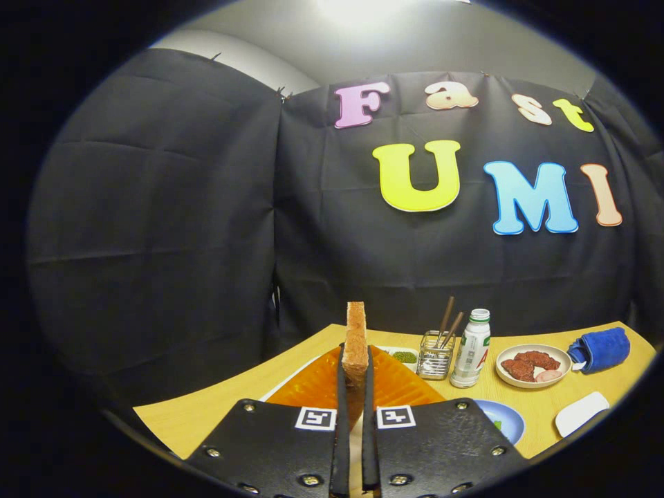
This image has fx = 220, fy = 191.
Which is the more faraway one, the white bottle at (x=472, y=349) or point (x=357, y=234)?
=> point (x=357, y=234)
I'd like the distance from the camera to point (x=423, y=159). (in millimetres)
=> 665 millimetres
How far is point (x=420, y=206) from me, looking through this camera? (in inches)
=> 26.4 inches
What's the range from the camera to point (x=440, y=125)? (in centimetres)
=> 63.5 centimetres
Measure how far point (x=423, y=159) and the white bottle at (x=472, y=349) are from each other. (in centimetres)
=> 67.9 centimetres
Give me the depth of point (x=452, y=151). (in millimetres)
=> 619 millimetres
